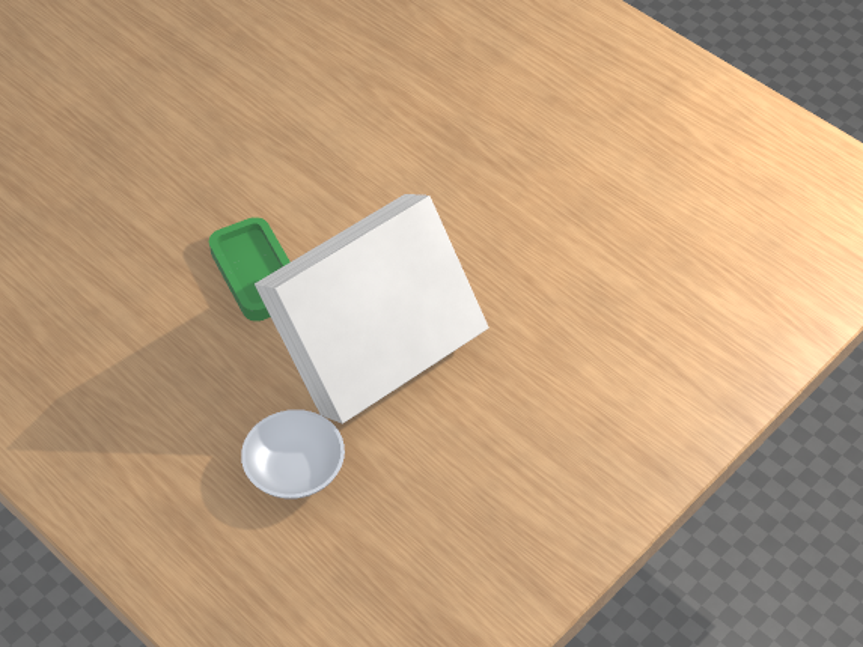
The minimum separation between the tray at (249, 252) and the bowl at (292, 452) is 0.112 metres.
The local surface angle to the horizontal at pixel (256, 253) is 0 degrees.
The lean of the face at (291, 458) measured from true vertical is 90 degrees.
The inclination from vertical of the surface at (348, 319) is 39 degrees.
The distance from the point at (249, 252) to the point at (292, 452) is 0.213 metres.
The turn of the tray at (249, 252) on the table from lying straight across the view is 63 degrees.
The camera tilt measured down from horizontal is 53 degrees.
